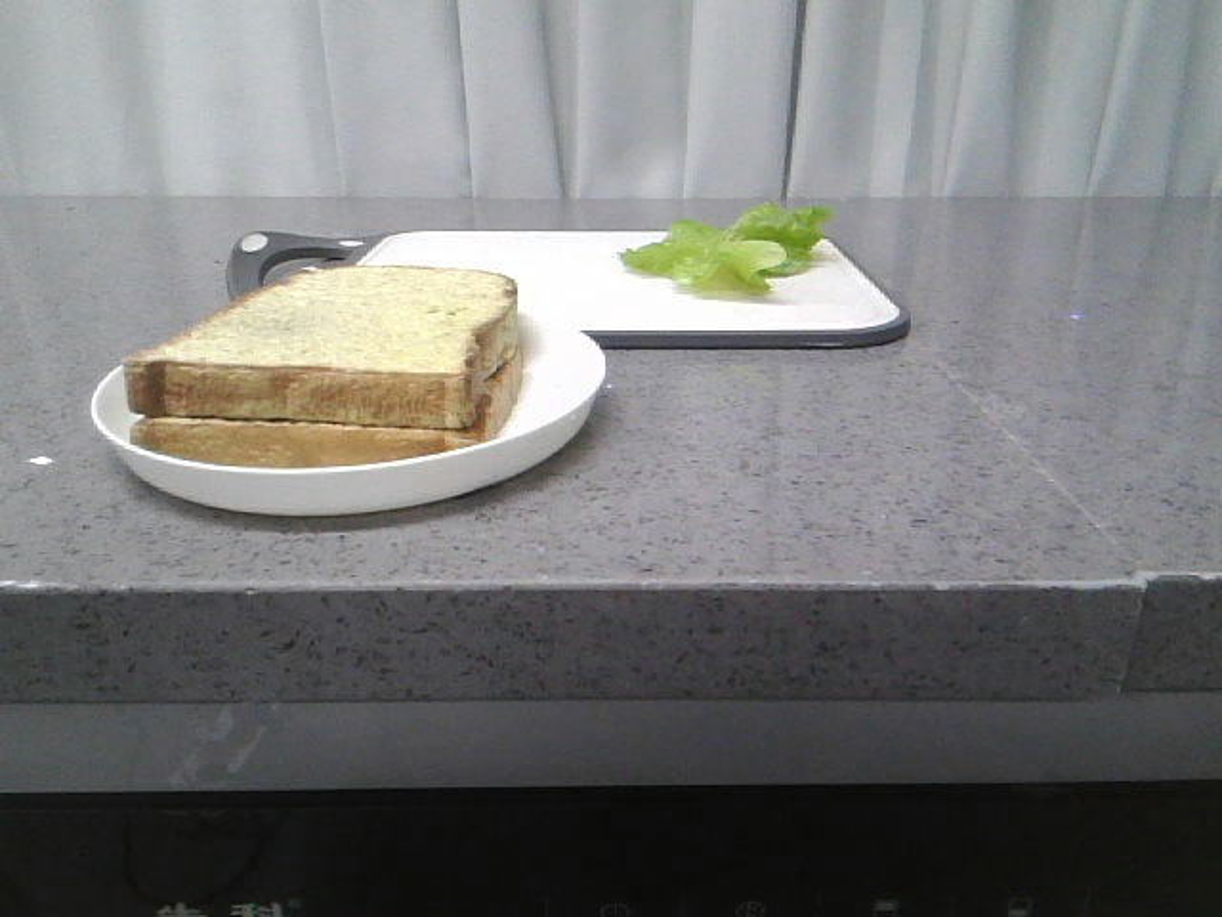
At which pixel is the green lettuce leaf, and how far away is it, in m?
(770, 235), 0.553 m
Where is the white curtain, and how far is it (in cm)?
(102, 100), 81.8 cm
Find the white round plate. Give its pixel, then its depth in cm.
(562, 375), 39.8 cm
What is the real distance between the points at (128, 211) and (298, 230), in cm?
14.9
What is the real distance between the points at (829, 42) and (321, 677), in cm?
71.8
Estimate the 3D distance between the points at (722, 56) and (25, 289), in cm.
67.4
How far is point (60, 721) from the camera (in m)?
0.297
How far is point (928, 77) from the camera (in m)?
0.836
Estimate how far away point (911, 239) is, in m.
0.886
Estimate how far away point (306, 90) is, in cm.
81.2
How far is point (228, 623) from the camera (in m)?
0.262
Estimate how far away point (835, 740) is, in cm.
30.6
